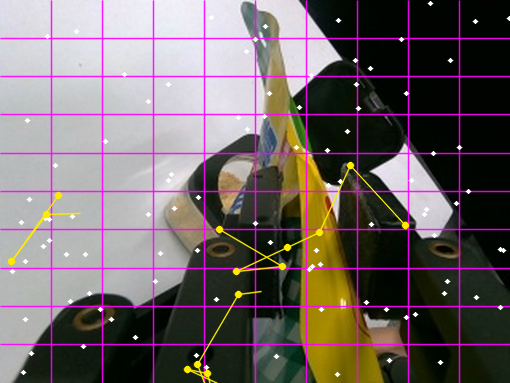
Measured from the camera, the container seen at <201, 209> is 9.0 inches away.
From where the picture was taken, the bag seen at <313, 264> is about 3.4 inches away.
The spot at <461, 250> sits 2.8 inches from the camera.
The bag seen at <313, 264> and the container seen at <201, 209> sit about 5.9 inches from each other.
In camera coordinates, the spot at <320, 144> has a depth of 9.7 inches.
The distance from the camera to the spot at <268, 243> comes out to 3.1 inches.
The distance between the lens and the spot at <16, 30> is 11.2 inches.
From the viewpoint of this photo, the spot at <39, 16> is 11.6 inches away.
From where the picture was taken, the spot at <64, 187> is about 10.4 inches away.
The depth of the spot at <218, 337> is 2.1 inches.
